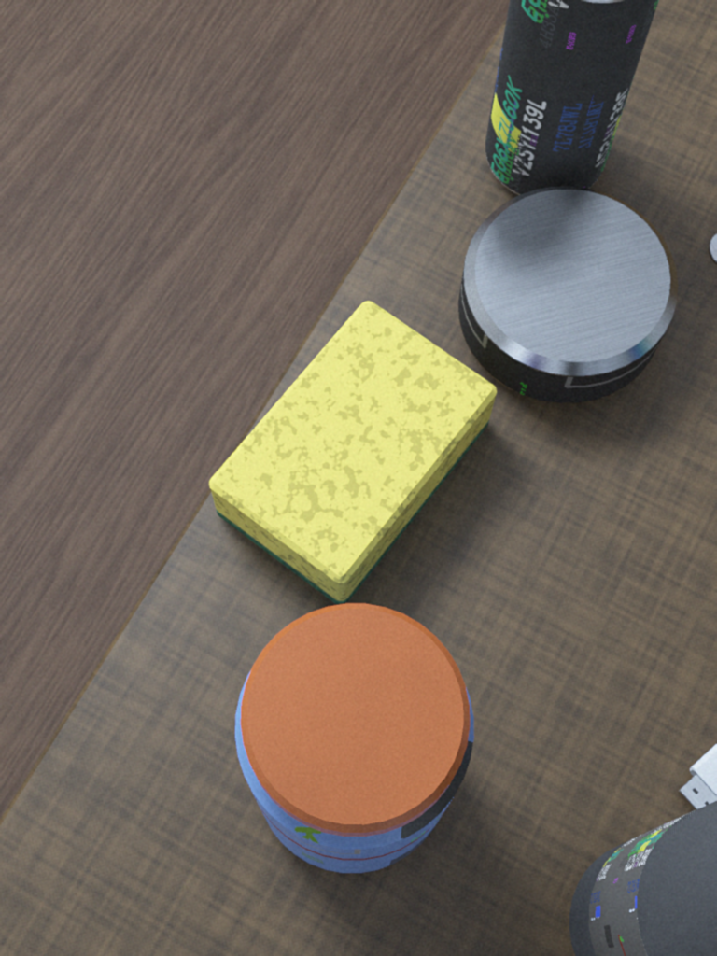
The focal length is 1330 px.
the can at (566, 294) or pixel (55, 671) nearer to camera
the can at (566, 294)
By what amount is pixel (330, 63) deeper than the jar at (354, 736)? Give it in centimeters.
100.3 centimetres
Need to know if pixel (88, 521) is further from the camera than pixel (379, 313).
yes
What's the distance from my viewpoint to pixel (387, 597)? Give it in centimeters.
51.3 centimetres
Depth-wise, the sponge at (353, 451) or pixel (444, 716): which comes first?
pixel (444, 716)
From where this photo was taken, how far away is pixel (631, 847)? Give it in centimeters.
41.2 centimetres
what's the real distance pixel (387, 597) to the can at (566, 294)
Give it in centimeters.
13.7 centimetres
